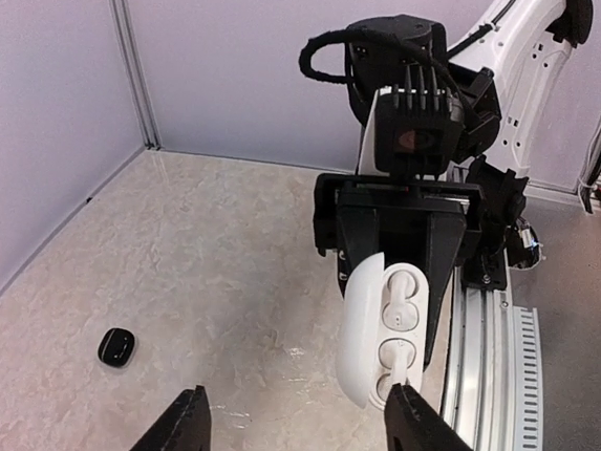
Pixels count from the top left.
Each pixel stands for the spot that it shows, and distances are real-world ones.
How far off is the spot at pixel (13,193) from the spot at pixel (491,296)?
About 81.5cm
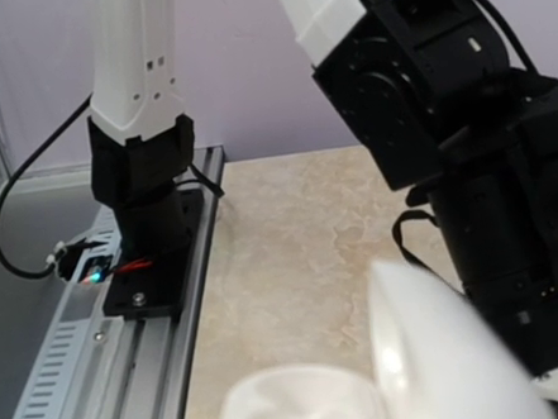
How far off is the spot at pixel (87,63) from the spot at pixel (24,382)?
About 40.8cm
